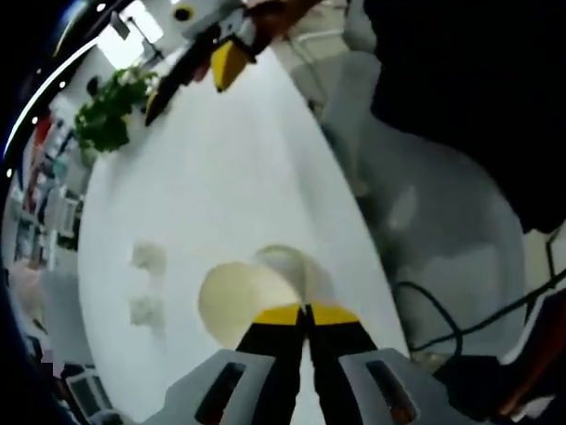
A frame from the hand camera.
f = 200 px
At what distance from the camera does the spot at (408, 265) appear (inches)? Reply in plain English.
Measured from the camera, the spot at (408, 265) is 8.9 in away.
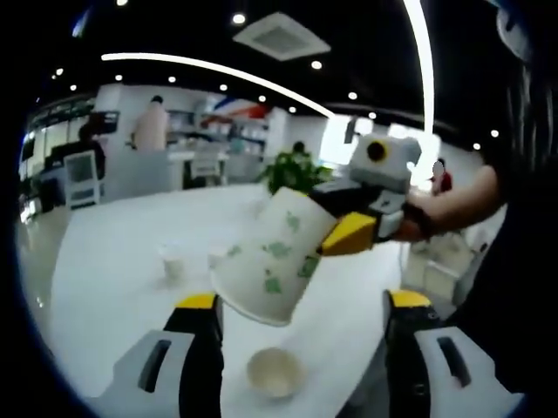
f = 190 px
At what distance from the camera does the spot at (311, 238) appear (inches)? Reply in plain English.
Measured from the camera, the spot at (311, 238) is 4.8 in away.
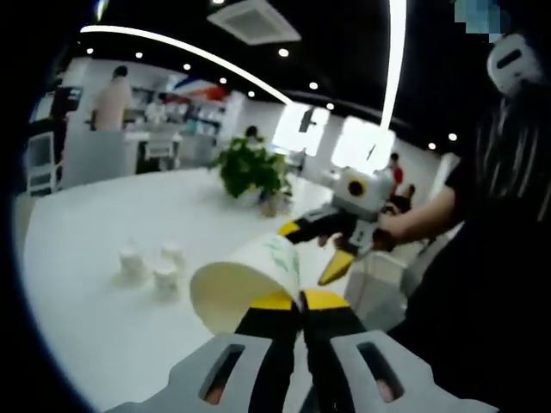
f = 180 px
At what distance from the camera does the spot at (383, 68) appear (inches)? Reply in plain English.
Measured from the camera, the spot at (383, 68) is 82.8 in away.
